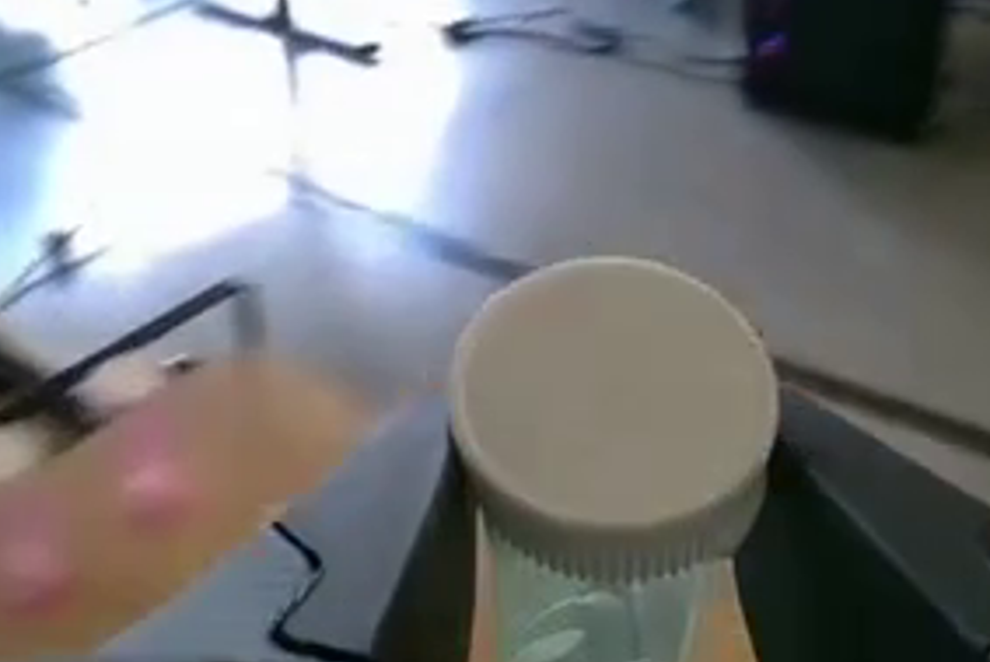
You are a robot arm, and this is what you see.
**Confirm or deny: the white cap at pixel (610, 362) is wider than 0.04 metres. (Y/N)**
N

